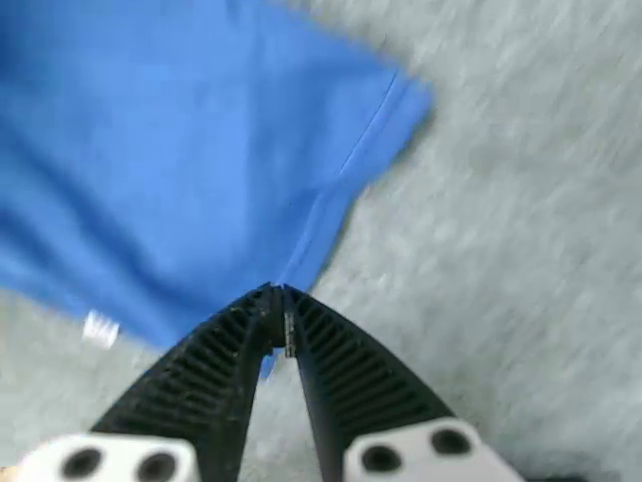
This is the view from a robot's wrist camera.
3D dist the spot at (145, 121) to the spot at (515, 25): 153 mm
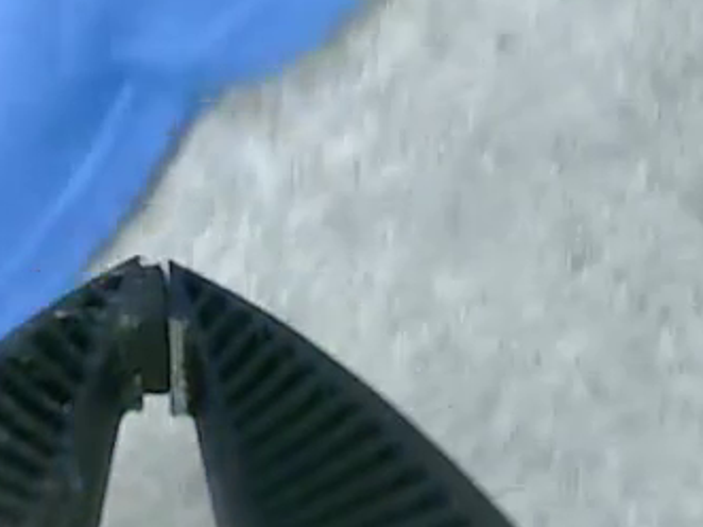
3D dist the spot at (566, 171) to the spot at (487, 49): 38 mm
